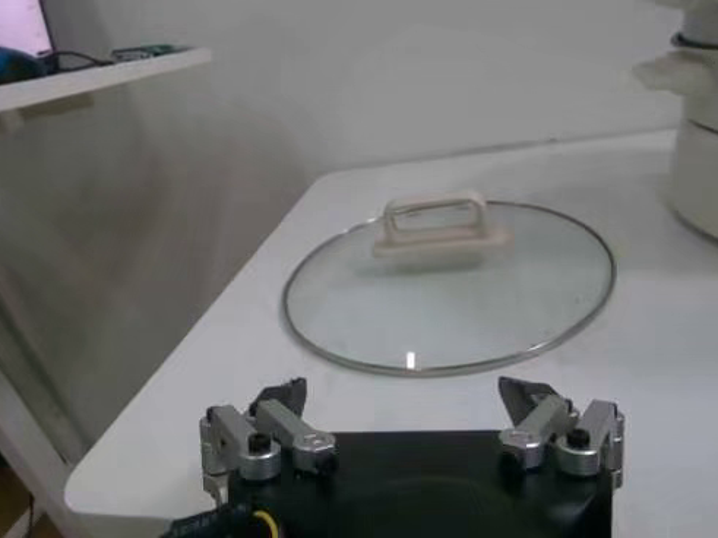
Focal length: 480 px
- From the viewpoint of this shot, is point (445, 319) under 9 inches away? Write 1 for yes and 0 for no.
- 0
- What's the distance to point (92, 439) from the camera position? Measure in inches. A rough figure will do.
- Roughly 50 inches
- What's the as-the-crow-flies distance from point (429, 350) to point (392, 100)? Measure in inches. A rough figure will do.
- Roughly 19 inches
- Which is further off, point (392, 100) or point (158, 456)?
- Point (392, 100)
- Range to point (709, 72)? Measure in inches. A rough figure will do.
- Roughly 13 inches
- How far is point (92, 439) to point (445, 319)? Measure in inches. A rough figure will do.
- Roughly 49 inches
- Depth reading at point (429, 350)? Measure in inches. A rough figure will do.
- Roughly 13 inches
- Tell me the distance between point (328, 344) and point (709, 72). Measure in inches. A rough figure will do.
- Roughly 13 inches
